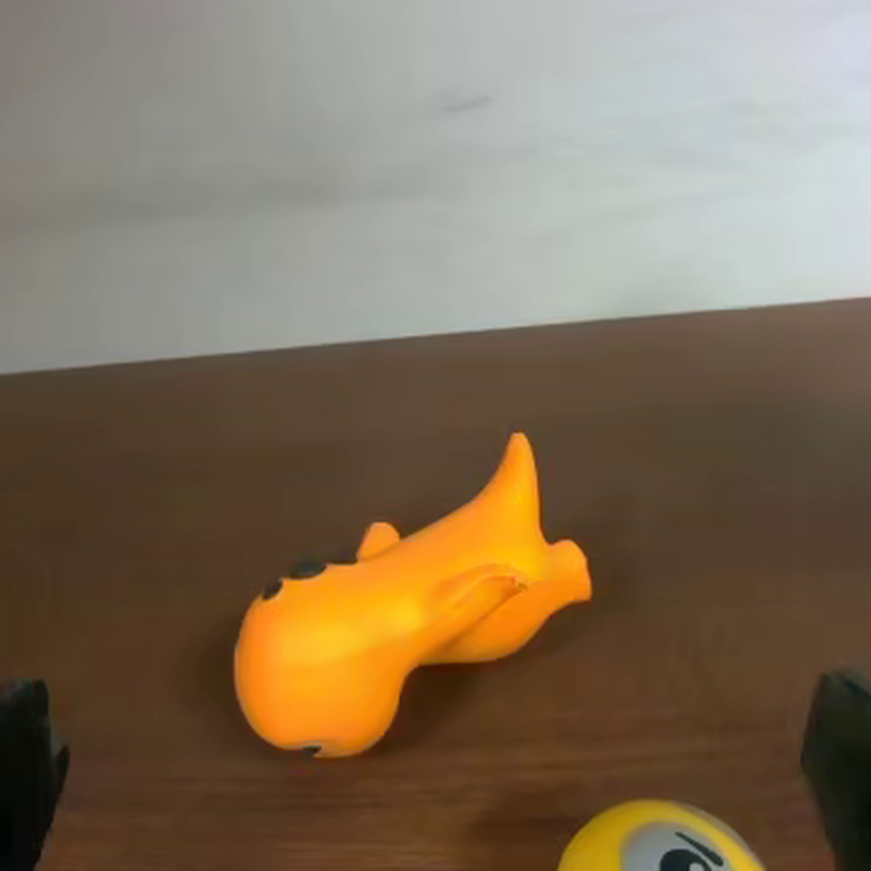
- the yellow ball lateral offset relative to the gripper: Right by 52 mm.
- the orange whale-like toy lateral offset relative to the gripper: Right by 2 mm.
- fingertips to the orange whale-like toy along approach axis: 158 mm.
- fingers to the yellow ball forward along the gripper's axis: 60 mm.
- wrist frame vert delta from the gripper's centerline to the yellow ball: Down by 102 mm.
